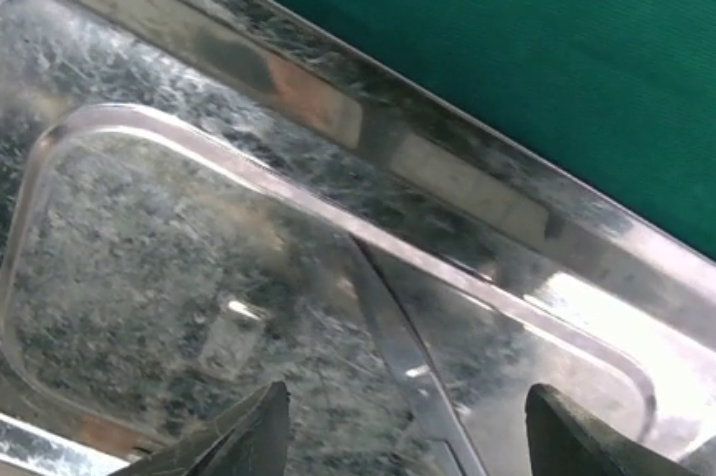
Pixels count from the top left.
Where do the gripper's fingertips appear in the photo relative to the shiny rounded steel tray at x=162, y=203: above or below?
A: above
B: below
B
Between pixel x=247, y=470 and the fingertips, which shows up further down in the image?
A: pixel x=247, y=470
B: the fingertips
A
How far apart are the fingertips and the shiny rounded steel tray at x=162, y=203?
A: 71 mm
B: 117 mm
A
